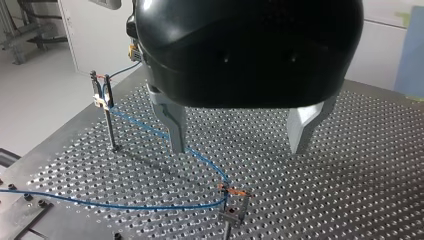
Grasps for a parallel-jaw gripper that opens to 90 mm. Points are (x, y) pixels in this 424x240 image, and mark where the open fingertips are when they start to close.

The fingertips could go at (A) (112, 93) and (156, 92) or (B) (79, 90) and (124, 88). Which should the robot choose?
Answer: B

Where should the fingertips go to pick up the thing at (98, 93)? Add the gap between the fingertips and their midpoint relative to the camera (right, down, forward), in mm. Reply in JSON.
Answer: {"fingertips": [[92, 93], [111, 85]], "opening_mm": 37, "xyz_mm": [-188, -63, 510]}

